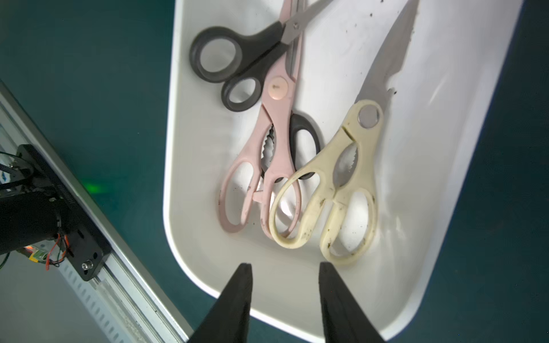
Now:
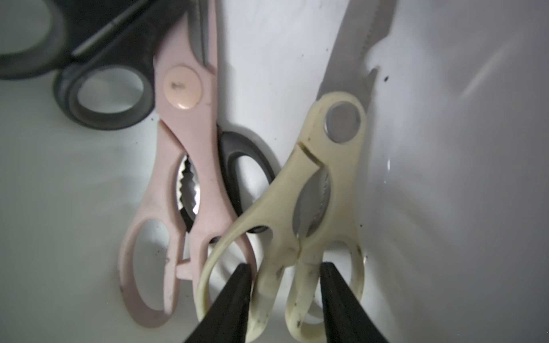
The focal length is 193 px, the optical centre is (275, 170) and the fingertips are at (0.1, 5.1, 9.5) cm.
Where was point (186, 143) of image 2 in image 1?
[273, 118]
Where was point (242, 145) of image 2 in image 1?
[303, 122]
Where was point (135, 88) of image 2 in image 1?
[252, 88]
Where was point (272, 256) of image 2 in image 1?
[318, 191]
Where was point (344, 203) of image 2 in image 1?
[366, 166]
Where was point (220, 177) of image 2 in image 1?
[288, 140]
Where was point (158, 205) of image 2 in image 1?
[251, 152]
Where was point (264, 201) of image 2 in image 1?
[318, 156]
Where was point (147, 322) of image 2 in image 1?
[228, 228]
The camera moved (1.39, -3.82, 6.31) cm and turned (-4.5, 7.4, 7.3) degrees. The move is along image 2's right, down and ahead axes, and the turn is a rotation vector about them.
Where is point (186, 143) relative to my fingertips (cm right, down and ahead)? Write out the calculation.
In image 1: (273, 118)
Lens distortion: small
Without the rotation = (273, 118) rotated by (4.5, -7.4, -7.3) degrees = (240, 103)
Parallax in x = 240 - 186 = 54 px
Pixels from centre = 240 - 275 = -35 px
Depth = (focal length * move right - pixels from centre * move ahead) / parallax = (193 * 1.39 - (-35) * 6.31) / 54 = (268.27 - (-220.85)) / 54 = 489.12 / 54 = 9.1 cm
Right of the camera = (x - centre x) * depth / focal length = (186 - 275) * 9.1 / 193 = -4.2 cm
Down from the camera = (y - centre y) * depth / focal length = (143 - 170) * 9.1 / 193 = -1.3 cm
From the fingertips = (right, down, depth) - fingertips = (-4.2, -1.3, 9.1) - (0.1, 5.1, 9.5) = (-4.3, -6.4, -0.4) cm
If I closed now, would that point be between the fingertips? no
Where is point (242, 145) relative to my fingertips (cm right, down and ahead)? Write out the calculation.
In image 1: (303, 122)
Lens distortion: small, but non-square pixels can throw off triangulation
Estimated depth ≈ 9.2 cm
Right of the camera = (x - centre x) * depth / focal length = (242 - 275) * 9.2 / 193 = -1.6 cm
Down from the camera = (y - centre y) * depth / focal length = (145 - 170) * 9.2 / 193 = -1.2 cm
From the fingertips = (right, down, depth) - fingertips = (-1.6, -1.2, 9.2) - (0.1, 5.1, 9.5) = (-1.7, -6.3, -0.3) cm
If I closed now, would that point be between the fingertips? no
